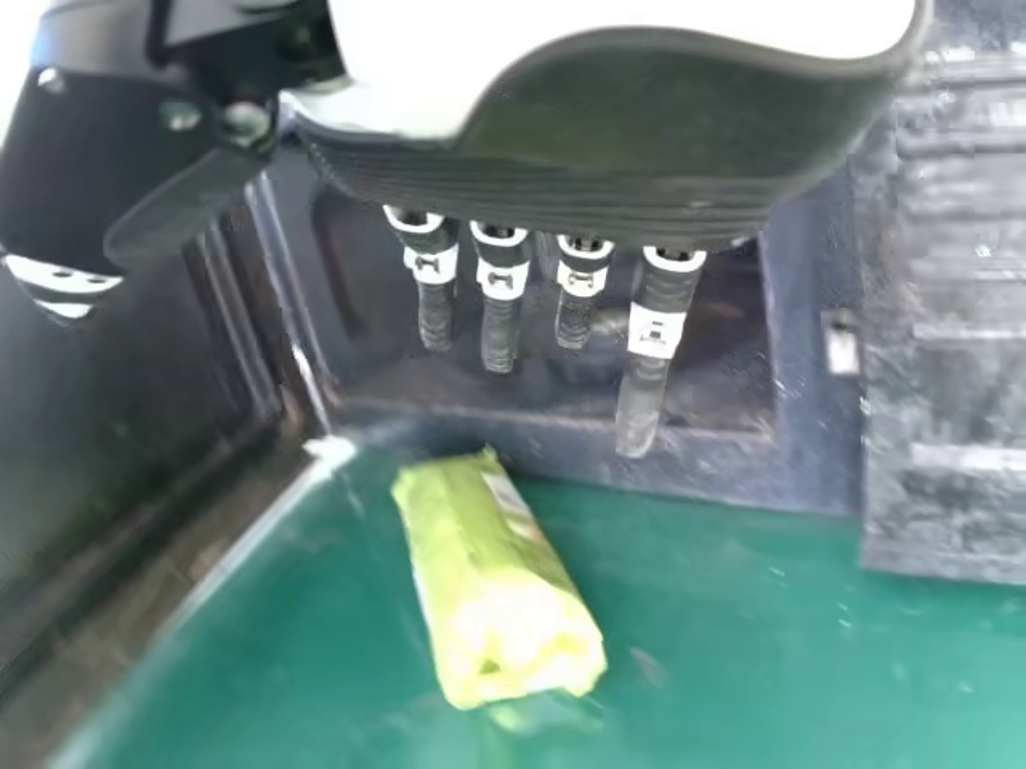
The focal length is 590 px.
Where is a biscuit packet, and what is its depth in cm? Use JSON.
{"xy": [489, 579], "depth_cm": 18.5}
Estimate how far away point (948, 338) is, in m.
0.140
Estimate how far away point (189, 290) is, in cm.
29.3
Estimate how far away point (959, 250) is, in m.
0.129
